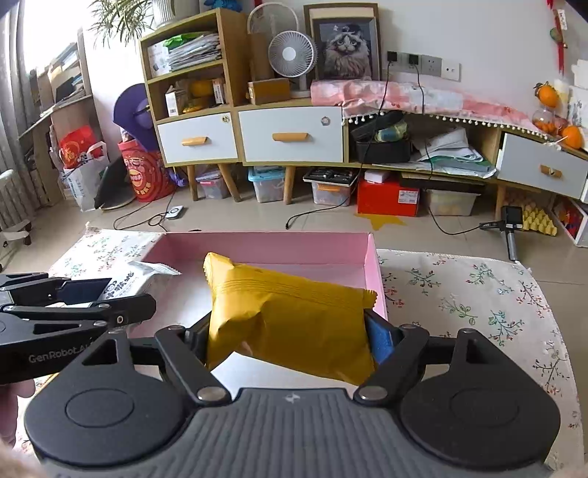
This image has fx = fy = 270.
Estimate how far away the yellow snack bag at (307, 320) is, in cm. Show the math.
Physical span ~ 6.5 cm
Edges: (212, 311), (365, 327)
Span in the image = sqrt((365 - 212)**2 + (327 - 311)**2) = 154 px
Distance = focal length * physical span / span in the image = 270 * 6.5 / 154 = 11.4 cm
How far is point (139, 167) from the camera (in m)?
1.18
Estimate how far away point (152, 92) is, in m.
0.90
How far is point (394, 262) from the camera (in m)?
0.31
